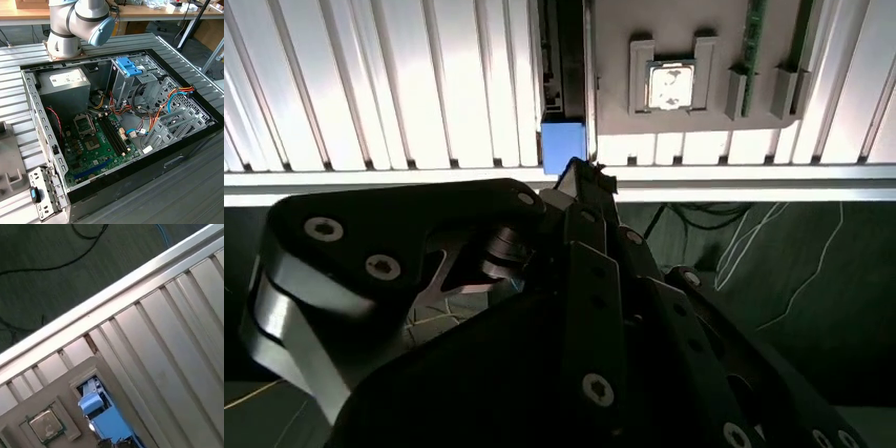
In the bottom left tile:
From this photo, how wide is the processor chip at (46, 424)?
3.5 centimeters.
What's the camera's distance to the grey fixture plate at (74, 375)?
35.7 centimeters.
